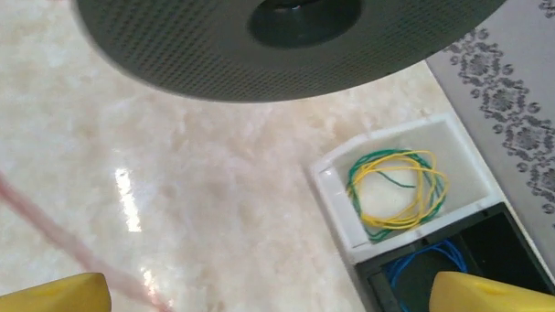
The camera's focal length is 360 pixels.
Where does the white box @ (438, 134) sit, left or right, with respect to the gripper? right
How far ahead of the fingertips is the white box @ (438, 134), measured along the gripper's pointing direction? 34.0 cm
